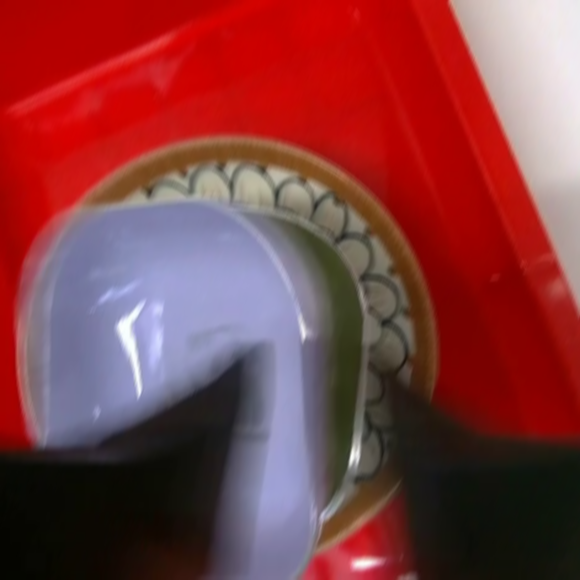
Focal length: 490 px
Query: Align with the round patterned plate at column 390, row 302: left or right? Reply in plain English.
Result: From what I can see, right.
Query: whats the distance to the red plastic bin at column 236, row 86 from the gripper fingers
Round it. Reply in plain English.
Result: The fingertips are 19 cm from the red plastic bin at column 236, row 86.
